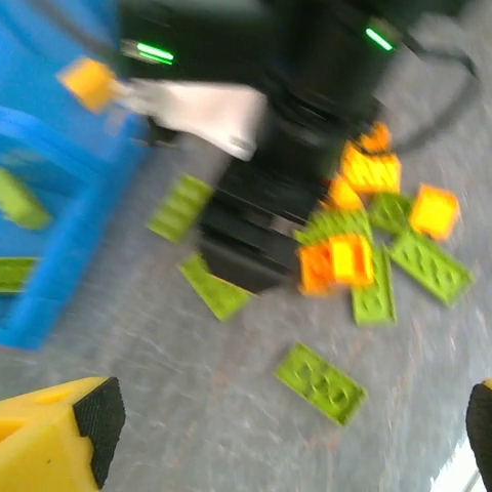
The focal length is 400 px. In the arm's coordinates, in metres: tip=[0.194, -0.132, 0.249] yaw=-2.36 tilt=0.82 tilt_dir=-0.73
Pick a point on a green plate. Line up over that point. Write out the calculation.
Green plate: pixel (321, 381)
Spot straight below the gripper: (319, 401)
Gap right in the image ≈ 0.001 m
Gap up in the image ≈ 0.014 m
Image right, in the arm's axes = (cos(yaw), sin(yaw)) = (cos(-2.36), sin(-2.36)) = (-0.710, -0.704)
Image up, in the arm's axes = (-sin(yaw), cos(yaw)) = (0.704, -0.710)
Move = gap right · image right + gap up · image up = 0.001 · (-0.710, -0.704) + 0.014 · (0.704, -0.710) = (0.009, -0.011) m
Target = tip + move = (0.194, -0.132) + (0.009, -0.011) = (0.203, -0.143) m
Length of the move = √(0.009² + (-0.011)²) = 0.014 m
Lined up already (within 0.02 m)? 0.014 < 0.02, so yes
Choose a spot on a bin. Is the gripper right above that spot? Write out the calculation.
Bin: pixel (29, 297)
Spot straight below the gripper: (319, 401)
Gap right in the image ≈ -0.222 m
Gap up in the image ≈ 0.076 m
Image right, in the arm's axes = (cos(yaw), sin(yaw)) = (cos(-2.36), sin(-2.36)) = (-0.710, -0.704)
Image up, in the arm's axes = (-sin(yaw), cos(yaw)) = (0.704, -0.710)
Move = gap right · image right + gap up · image up = -0.222 · (-0.710, -0.704) + 0.076 · (0.704, -0.710) = (0.211, 0.102) m
Target = tip + move = (0.194, -0.132) + (0.211, 0.102) = (0.405, -0.030) m
Length of the move = √(0.211² + 0.102²) = 0.234 m
Lined up (within 0.02 m)? 0.234 ≥ 0.02, so no
